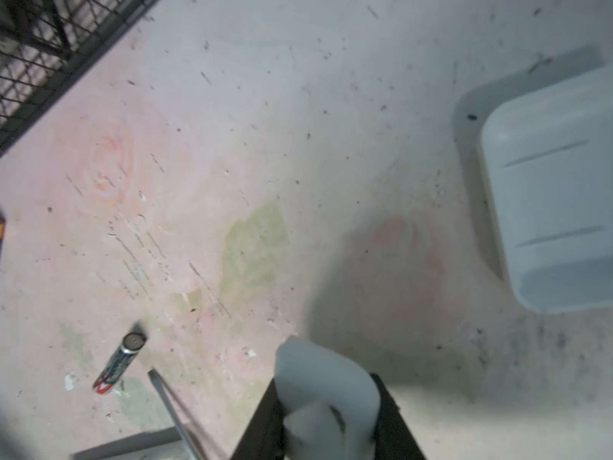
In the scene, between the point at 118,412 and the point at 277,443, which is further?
the point at 118,412

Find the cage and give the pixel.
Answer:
(19, 71)

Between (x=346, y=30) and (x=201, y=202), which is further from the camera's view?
(x=201, y=202)

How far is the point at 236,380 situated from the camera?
0.125m

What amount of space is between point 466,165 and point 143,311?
164 mm

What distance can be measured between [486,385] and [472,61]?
0.328 ft

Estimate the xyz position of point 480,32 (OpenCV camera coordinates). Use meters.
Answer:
(0.052, -0.055, 0.076)

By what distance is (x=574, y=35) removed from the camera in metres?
0.068

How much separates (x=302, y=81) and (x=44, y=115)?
0.152m

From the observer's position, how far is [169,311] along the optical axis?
0.448ft

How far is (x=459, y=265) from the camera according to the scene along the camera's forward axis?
0.084 metres

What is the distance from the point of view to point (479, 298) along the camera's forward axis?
0.083 metres

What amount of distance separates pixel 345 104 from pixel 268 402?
0.314 ft

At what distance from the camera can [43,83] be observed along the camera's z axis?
0.143 metres

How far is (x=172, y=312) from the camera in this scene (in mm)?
136

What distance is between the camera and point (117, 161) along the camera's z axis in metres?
0.138

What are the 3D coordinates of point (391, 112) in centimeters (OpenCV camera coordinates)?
(2.9, -3.7, 8.8)

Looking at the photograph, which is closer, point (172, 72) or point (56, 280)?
point (172, 72)
